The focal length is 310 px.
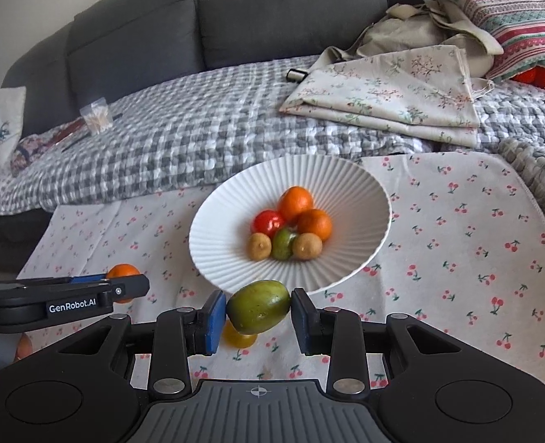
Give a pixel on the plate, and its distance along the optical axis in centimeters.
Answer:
(346, 181), 35.0 centimeters

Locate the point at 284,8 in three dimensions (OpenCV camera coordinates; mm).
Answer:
(38, -586, 701)

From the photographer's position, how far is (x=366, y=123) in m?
0.41

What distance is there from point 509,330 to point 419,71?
43.9cm

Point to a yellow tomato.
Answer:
(237, 337)

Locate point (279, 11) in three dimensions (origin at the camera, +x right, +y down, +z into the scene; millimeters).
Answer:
(26, -579, 707)

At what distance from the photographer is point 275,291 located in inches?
5.24

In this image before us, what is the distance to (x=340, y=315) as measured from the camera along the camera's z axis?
92 millimetres

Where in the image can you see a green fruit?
(259, 306)

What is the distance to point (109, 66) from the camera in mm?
881

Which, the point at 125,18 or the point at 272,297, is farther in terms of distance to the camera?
the point at 125,18

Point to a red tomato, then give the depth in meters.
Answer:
[267, 222], 0.327 meters

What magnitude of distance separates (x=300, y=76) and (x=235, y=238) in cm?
41.6

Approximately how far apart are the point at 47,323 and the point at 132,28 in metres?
1.06

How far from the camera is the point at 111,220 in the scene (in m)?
0.47

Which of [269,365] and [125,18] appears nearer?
[269,365]

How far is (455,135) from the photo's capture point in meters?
0.36

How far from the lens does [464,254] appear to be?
26.4cm

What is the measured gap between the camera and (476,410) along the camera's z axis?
4.2cm

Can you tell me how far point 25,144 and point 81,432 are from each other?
1223 mm

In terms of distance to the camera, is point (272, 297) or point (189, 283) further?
point (189, 283)
